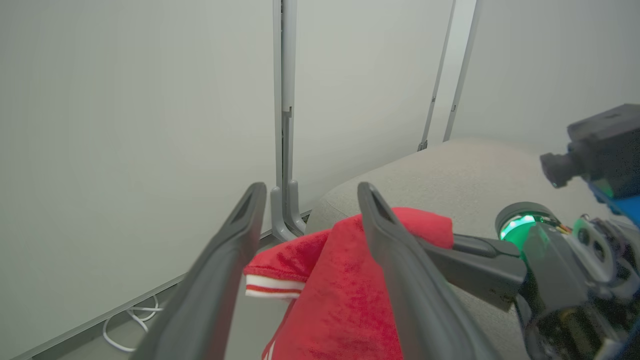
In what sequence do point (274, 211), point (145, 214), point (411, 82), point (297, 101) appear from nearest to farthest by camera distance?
point (145, 214) → point (297, 101) → point (274, 211) → point (411, 82)

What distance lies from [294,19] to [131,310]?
905 millimetres

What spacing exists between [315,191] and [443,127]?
0.96 m

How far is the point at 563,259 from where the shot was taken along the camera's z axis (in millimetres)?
114

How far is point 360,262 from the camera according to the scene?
14.4cm

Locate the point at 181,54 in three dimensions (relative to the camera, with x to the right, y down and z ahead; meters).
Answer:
(-0.293, -0.251, 0.504)

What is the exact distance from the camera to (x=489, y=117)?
1.26 meters

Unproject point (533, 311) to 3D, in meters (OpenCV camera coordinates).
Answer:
(0.097, 0.063, 0.106)

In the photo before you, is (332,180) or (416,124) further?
(416,124)

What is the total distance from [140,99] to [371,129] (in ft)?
2.83

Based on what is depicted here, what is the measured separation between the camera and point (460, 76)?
4.248 ft

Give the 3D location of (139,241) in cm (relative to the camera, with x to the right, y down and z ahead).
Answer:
(-42.4, 16.0, 55.9)

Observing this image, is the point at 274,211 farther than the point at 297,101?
Yes

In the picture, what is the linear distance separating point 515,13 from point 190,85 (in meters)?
1.38

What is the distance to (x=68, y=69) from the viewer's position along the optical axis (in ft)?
1.27

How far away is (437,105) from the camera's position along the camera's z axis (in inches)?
56.45

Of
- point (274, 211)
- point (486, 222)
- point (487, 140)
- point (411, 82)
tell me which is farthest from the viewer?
point (411, 82)

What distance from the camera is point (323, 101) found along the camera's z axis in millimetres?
840

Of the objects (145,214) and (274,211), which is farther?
(274,211)

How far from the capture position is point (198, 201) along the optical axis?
638 mm

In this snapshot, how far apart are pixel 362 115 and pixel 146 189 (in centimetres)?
79.2

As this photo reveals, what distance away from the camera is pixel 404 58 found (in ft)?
3.57

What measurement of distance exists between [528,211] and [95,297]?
2.581 feet
